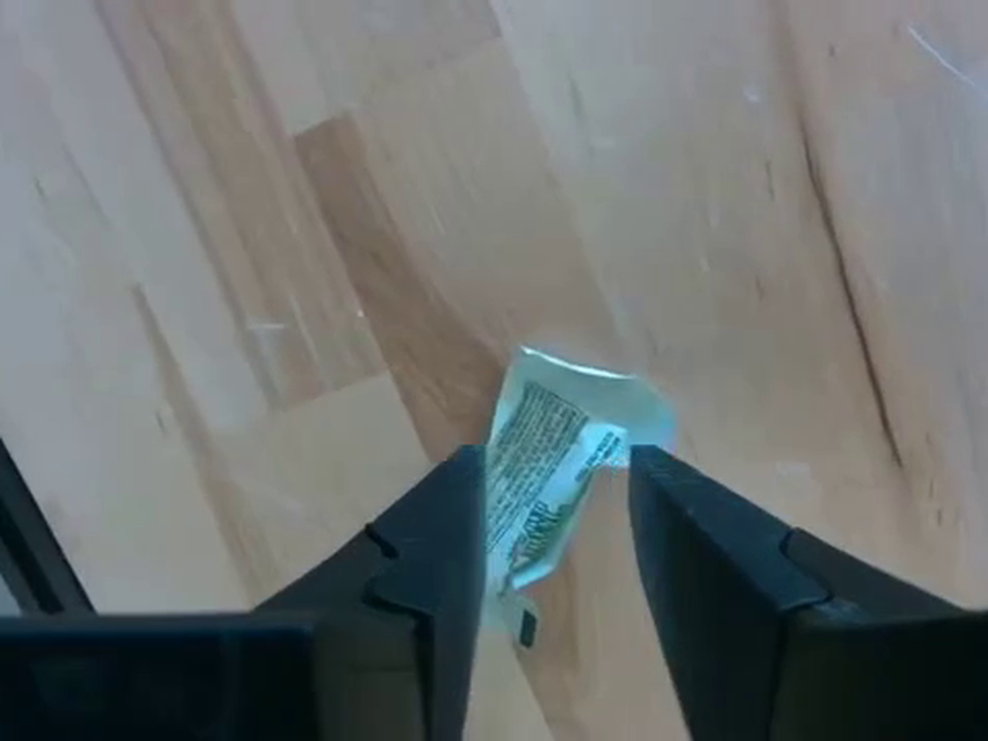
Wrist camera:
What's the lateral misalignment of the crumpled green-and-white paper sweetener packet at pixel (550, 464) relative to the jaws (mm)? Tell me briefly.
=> 3 mm to the left, more or less.
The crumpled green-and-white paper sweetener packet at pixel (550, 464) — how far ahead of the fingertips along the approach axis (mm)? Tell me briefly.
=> Approx. 15 mm.
